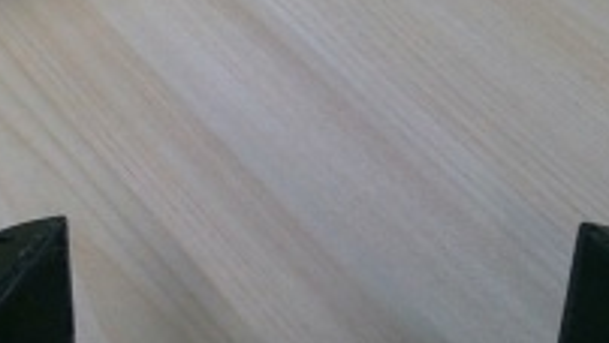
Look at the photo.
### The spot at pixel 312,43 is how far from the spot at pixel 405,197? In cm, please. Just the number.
4.4

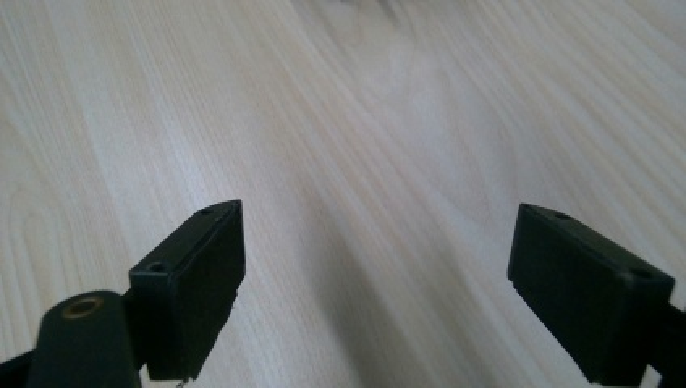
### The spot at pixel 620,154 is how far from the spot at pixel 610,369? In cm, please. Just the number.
10.9

